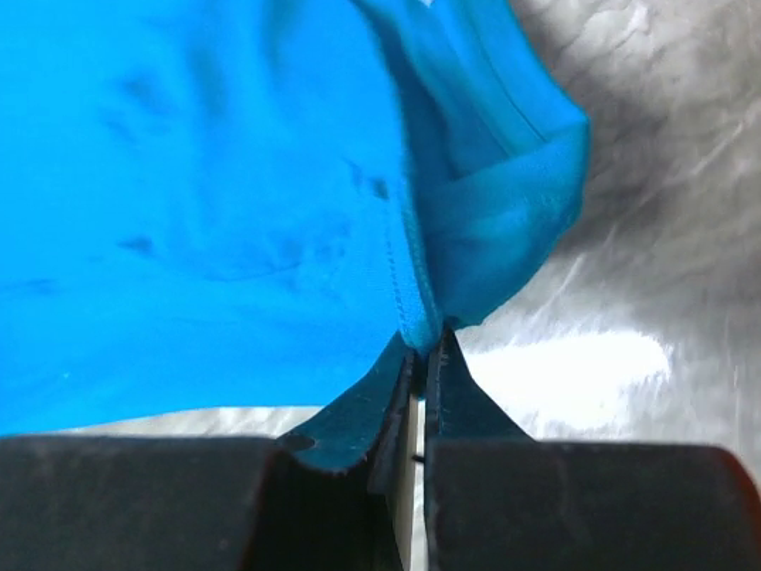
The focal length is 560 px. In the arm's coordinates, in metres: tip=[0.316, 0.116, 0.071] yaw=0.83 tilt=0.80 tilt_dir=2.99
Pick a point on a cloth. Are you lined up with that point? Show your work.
Cloth: pixel (275, 153)
Spot straight below the gripper: (472, 314)
Gap right in the picture ~ -0.100 m
Gap up in the picture ~ 0.047 m
Picture right, in the arm's axes = (cos(yaw), sin(yaw)) = (cos(0.83), sin(0.83)) = (0.675, 0.738)
Picture up, in the arm's axes = (-sin(yaw), cos(yaw)) = (-0.738, 0.675)
Move = gap right * picture right + gap up * picture up = -0.100 * (0.675, 0.738) + 0.047 * (-0.738, 0.675) = (-0.102, -0.042) m
Goal = tip + move = (0.316, 0.116) + (-0.102, -0.042) = (0.214, 0.074) m
Distance to move = sqrt((-0.102)**2 + (-0.042)**2) = 0.110 m
Lined up (within 0.02 m)? 0.110 >= 0.02, so no
